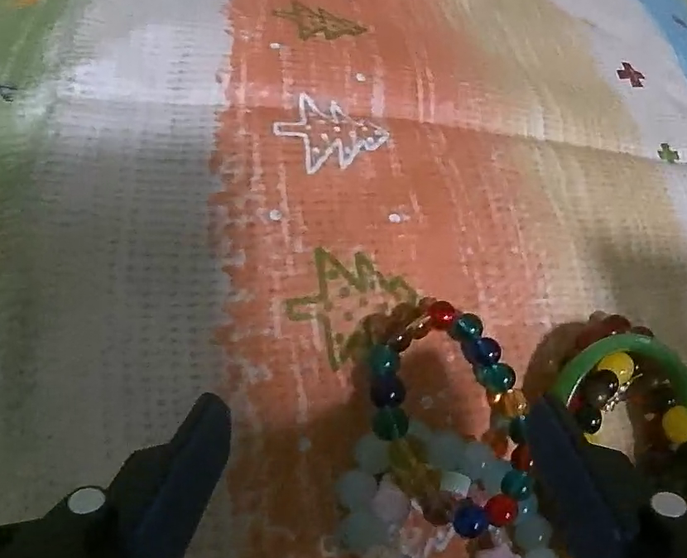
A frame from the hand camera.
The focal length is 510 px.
Between the point at (607, 109) and the point at (98, 330), the one closer to the camera is the point at (98, 330).
Of the point at (629, 154) and the point at (45, 444), the more distant from the viewpoint is the point at (629, 154).
Between the point at (45, 444) and the point at (475, 68), the distance is 23 cm.
The distance from the camera to the point at (265, 524) comes out to 12 cm.
The camera is separated from the point at (475, 68) by 22 cm.
The range from the camera to the point at (668, 185) is 22 cm.
